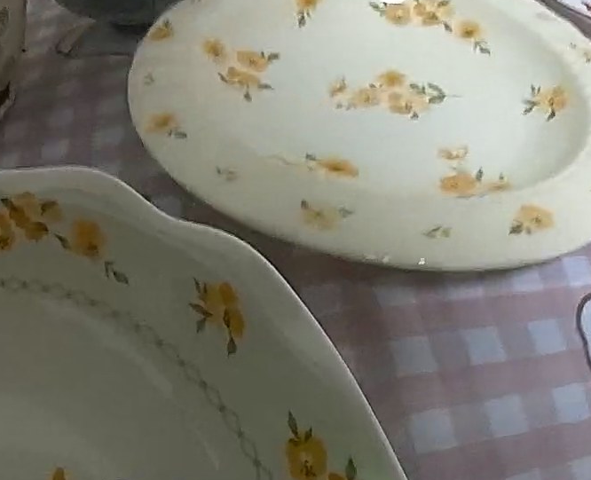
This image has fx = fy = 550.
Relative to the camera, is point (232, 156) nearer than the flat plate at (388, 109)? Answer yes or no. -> Yes
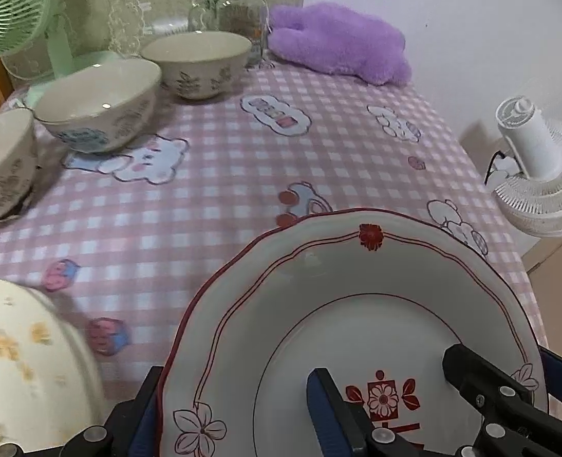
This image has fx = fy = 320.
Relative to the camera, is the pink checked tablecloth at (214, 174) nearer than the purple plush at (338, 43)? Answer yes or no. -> Yes
